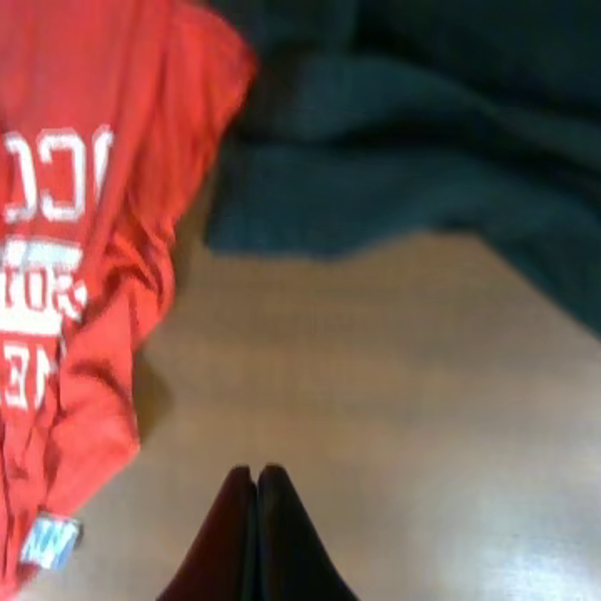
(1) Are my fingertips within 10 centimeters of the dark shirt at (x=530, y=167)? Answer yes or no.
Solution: no
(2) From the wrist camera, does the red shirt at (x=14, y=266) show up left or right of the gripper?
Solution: left
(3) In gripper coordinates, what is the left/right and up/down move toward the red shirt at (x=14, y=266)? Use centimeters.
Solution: left: 15.7, down: 5.7
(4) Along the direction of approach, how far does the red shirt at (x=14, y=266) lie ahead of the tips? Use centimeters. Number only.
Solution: 24.3
